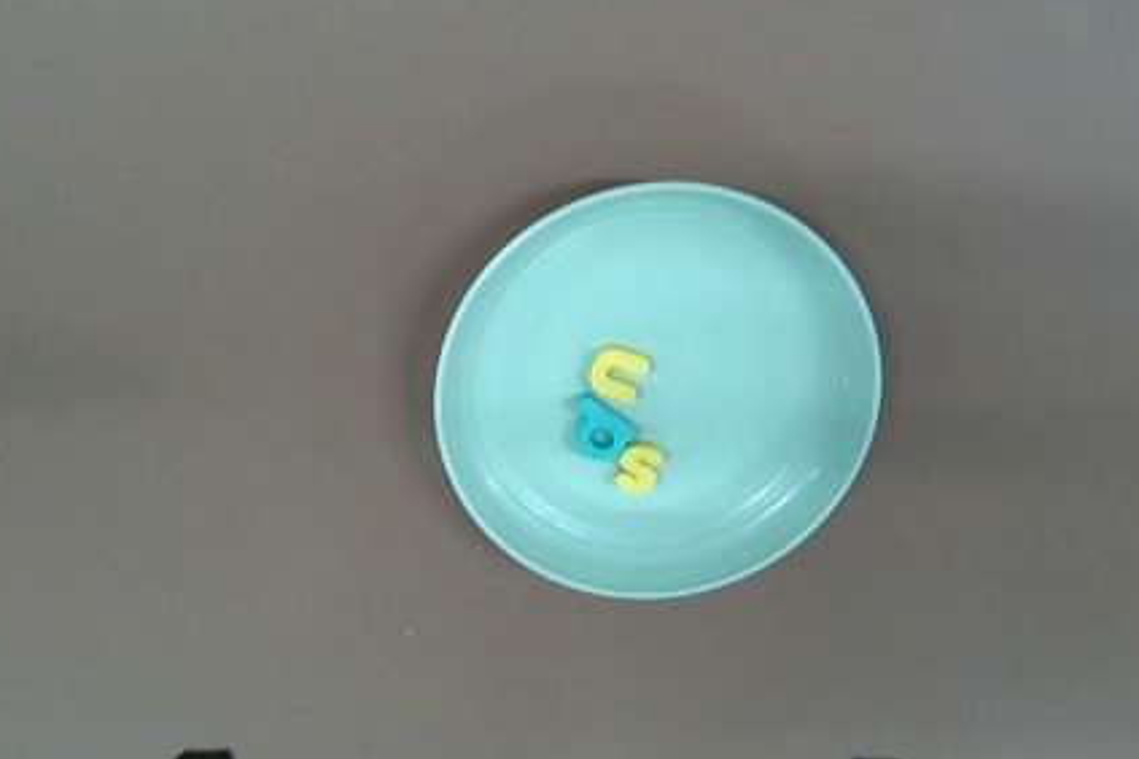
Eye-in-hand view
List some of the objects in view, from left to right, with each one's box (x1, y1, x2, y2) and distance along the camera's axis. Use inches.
turquoise plate: [434, 183, 881, 598], 18.8 in
yellow letter: [590, 347, 652, 404], 18.4 in
yellow letter: [617, 441, 665, 493], 19.1 in

